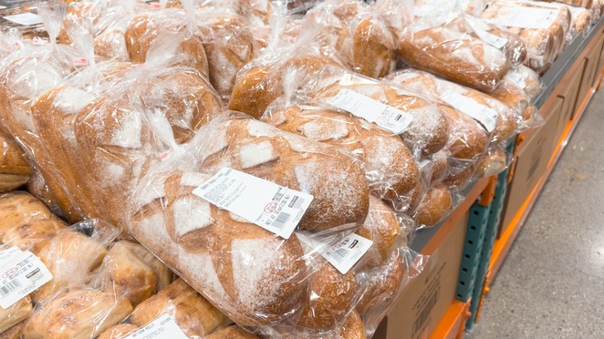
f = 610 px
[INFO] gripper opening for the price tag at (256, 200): 0.060 meters
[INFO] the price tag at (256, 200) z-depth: 0.839 meters
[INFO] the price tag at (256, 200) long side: 0.145 meters
